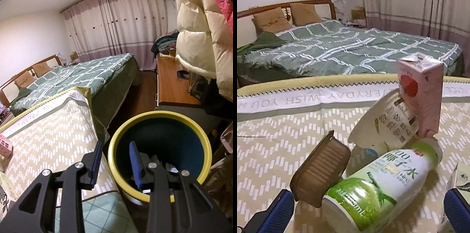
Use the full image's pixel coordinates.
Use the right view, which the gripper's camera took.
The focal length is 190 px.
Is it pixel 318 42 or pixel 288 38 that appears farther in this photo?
pixel 288 38

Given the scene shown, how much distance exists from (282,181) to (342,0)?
344.7 centimetres

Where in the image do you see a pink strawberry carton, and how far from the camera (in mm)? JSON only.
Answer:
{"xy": [422, 95], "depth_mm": 213}

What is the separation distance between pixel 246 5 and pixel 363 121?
245.3 cm

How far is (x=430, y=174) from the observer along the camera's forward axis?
221 mm

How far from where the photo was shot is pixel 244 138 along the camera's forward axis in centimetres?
27.8

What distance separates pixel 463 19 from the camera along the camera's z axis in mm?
2293

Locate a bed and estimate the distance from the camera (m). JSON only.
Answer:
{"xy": [344, 48], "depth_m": 1.400}

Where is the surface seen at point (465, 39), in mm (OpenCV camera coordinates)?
(1701, -1271, 2411)

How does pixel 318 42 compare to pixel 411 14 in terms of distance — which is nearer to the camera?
pixel 318 42

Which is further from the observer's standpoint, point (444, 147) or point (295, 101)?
point (295, 101)

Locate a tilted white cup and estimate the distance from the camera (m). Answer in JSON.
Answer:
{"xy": [387, 122], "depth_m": 0.199}

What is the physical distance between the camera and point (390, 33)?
216.4 centimetres

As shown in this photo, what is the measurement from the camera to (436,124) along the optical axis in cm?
26.5

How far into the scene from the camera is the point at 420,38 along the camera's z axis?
6.526ft

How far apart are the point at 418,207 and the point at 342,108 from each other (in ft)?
0.731

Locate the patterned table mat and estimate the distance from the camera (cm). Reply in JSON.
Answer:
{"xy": [251, 153], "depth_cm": 25.1}

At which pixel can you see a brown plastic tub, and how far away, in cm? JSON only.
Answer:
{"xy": [321, 173], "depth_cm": 15.4}

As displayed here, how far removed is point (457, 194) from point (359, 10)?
3.769m

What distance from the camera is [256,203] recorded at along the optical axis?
184 mm

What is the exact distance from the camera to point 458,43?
2.513 meters

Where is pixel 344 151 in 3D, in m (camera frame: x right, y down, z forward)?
(-0.008, 0.033, 0.175)
